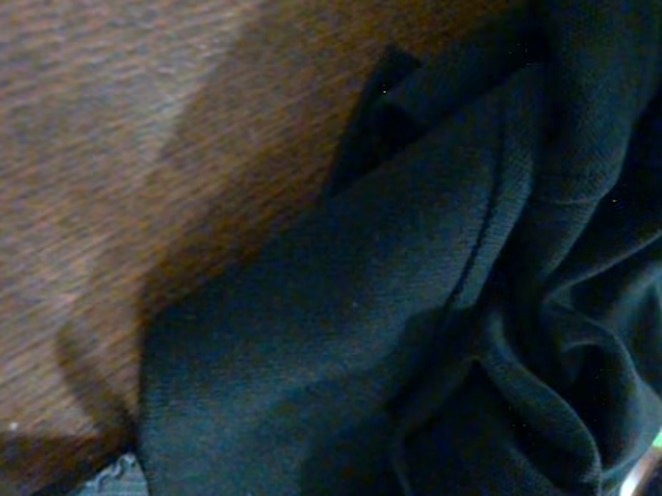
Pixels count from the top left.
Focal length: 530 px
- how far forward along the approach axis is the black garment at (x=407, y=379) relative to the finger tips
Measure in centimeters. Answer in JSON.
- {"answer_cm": 2}
